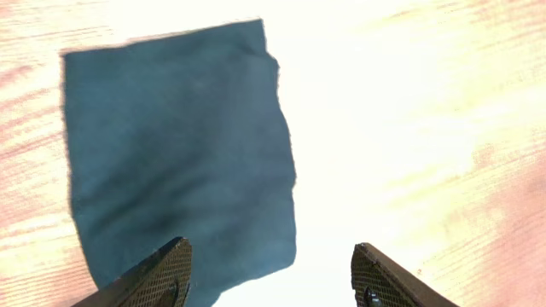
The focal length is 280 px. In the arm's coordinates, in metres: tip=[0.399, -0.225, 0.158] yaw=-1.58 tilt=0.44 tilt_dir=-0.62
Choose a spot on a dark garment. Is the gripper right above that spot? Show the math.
Dark garment: pixel (182, 163)
Where the gripper would land: (230, 180)
Offset right in the picture ≈ -0.035 m
Offset up in the picture ≈ 0.015 m
Picture right, in the arm's axes = (cos(yaw), sin(yaw)) = (cos(-1.58), sin(-1.58)) = (-0.009, -1.000)
Picture up, in the arm's axes = (-sin(yaw), cos(yaw)) = (1.000, -0.009)
Move = offset right × picture right + offset up × picture up = -0.035 × (-0.009, -1.000) + 0.015 × (1.000, -0.009) = (0.015, 0.035) m
Goal = tip + move = (0.399, -0.225) + (0.015, 0.035) = (0.414, -0.190) m
Length of the move = √(0.015² + 0.035²) = 0.038 m
Lined up (within 0.02 m)? 0.038 ≥ 0.02, so no
